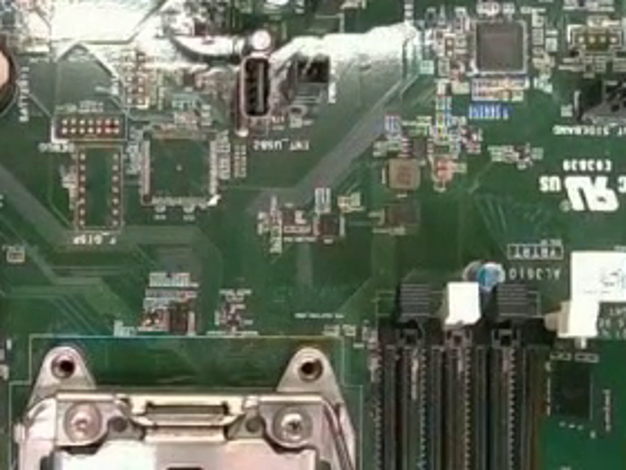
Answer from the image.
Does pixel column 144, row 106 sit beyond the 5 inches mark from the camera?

yes

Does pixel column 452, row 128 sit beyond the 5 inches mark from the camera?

yes

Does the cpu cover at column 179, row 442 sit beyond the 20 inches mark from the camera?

no

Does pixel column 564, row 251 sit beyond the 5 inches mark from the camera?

yes

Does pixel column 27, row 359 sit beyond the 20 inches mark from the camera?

no

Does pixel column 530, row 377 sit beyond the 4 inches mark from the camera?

yes

